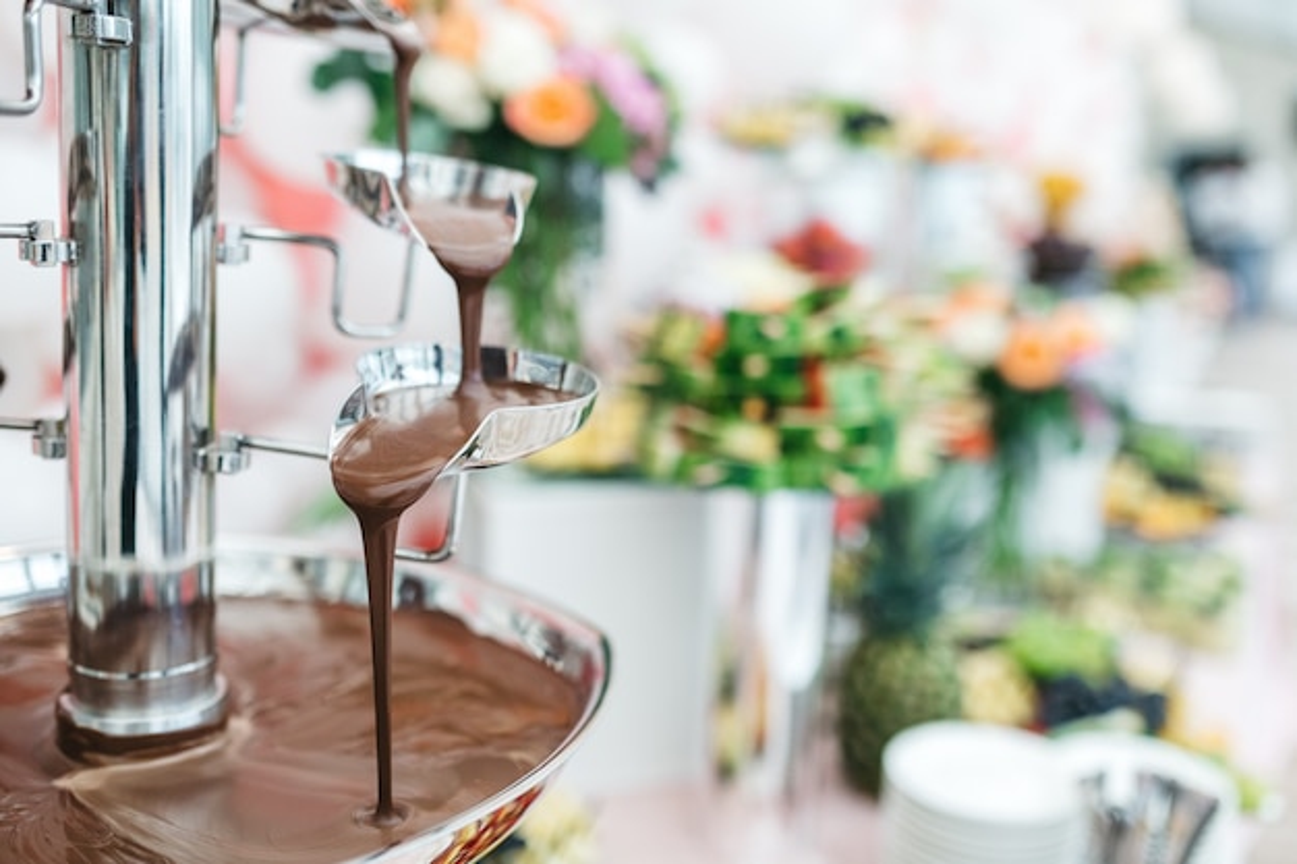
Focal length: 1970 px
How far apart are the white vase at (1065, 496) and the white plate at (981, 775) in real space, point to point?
My estimate is 80.9 centimetres.

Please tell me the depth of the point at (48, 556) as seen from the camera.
The camera is 121.0 centimetres from the point at (48, 556).

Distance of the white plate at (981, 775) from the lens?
The camera is 161.4 centimetres from the white plate at (981, 775).

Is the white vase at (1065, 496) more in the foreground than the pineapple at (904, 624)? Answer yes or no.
no

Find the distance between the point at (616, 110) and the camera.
That's 174.9 centimetres.

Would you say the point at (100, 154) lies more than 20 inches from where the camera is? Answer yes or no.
yes

